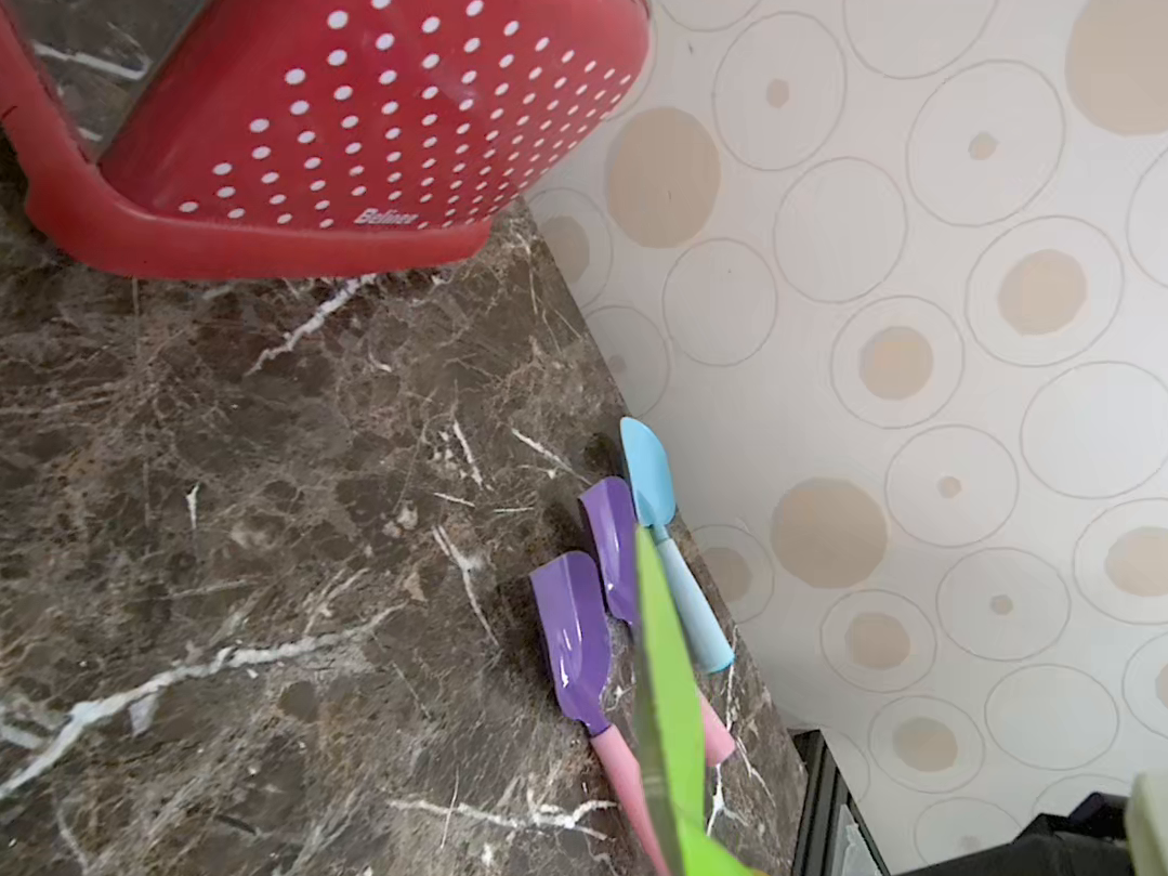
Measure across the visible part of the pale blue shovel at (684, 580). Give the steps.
Real size ≈ 20.0 cm
Edge pixels: (629, 418), (715, 672)
Size in pixels = √((715 − 629)² + (672 − 418)²) = 268 px
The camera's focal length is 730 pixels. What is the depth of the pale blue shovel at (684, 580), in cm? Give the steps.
Distance = focal length × real size ÷ size in pixels = 730 × 20.0 ÷ 268 = 54.5 cm
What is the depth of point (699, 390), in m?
0.688
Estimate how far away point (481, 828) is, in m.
0.349
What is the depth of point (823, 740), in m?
0.748
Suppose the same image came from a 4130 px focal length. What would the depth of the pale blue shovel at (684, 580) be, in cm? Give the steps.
Distance = focal length × real size ÷ size in pixels = 4130 × 20.0 ÷ 268 = 308.2 cm
